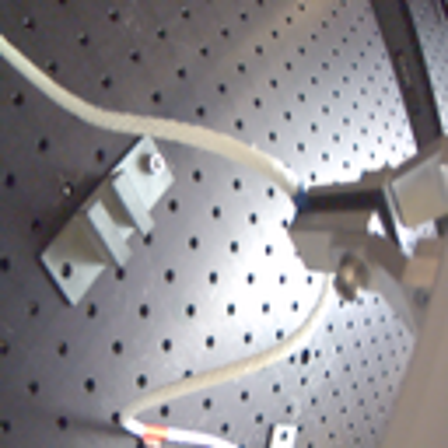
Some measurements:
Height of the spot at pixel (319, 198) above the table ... 5.0 in
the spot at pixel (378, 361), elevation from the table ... 0.0 in
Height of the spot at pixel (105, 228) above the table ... 1.1 in
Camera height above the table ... 8.4 in
